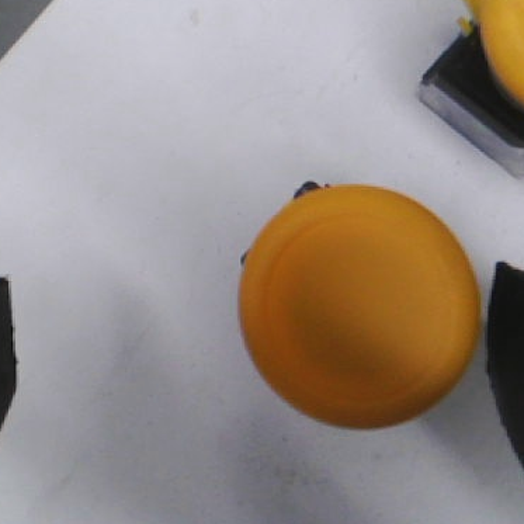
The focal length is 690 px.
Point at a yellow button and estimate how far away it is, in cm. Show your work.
Location: (358, 294)
Opposite edges: (359, 186), (359, 426)
Size in pixels = 426 − 186 = 240 px
Actual size ≈ 3.8 cm
Distance = focal length × actual size ÷ size in pixels = 690 × 3.8 ÷ 240 = 10.9 cm
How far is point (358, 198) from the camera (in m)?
0.113
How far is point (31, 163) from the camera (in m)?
0.199
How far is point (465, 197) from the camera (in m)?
0.184
